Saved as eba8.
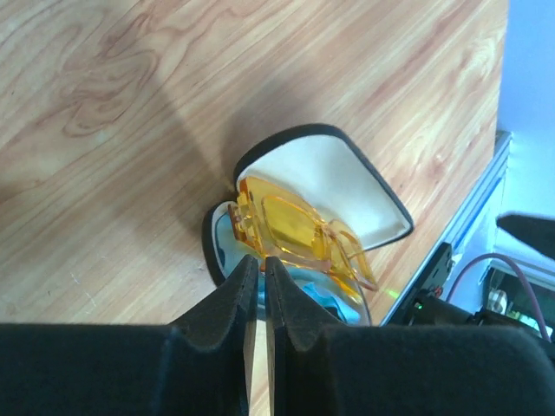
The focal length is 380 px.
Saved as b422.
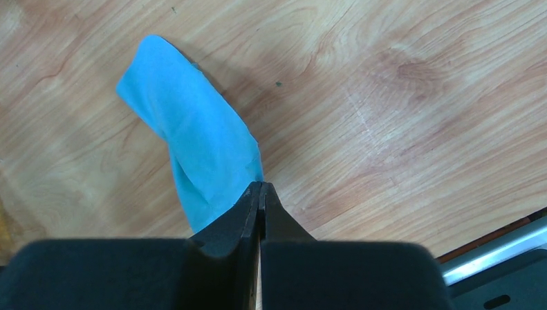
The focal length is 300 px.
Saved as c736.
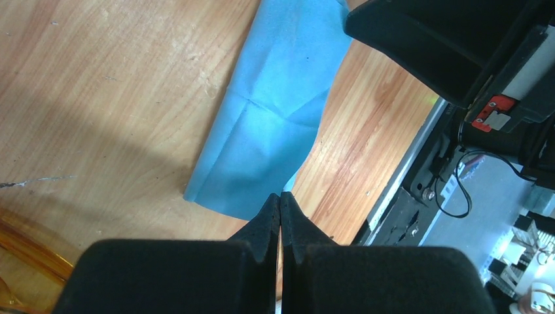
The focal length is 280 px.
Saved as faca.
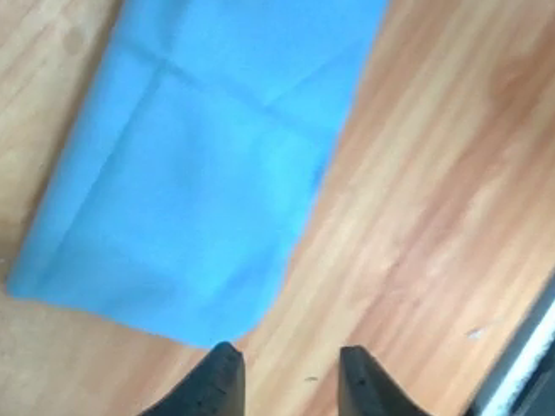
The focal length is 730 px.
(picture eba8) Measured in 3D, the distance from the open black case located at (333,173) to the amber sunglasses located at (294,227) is 3.9 cm.
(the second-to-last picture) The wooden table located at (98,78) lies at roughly 11.3 cm from the camera.
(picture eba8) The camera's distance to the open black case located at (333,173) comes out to 20.9 cm.
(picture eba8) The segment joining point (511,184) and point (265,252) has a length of 61.4 cm.
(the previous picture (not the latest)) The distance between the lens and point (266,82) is 15.3 cm.
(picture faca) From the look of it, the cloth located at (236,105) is 18.1 cm from the camera.
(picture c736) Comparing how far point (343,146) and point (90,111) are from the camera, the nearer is point (90,111).
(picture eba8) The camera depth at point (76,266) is 14.7 cm.
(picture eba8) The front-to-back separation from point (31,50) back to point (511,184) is 52.6 cm.
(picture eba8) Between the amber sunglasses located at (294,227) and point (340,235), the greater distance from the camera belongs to point (340,235).
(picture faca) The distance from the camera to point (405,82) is 20.9 cm.
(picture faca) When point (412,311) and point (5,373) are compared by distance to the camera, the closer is point (5,373).
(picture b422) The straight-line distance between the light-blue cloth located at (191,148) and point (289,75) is 7.8 cm.
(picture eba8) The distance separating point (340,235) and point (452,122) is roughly 23.6 cm.
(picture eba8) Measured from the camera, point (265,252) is 17.5 cm away.
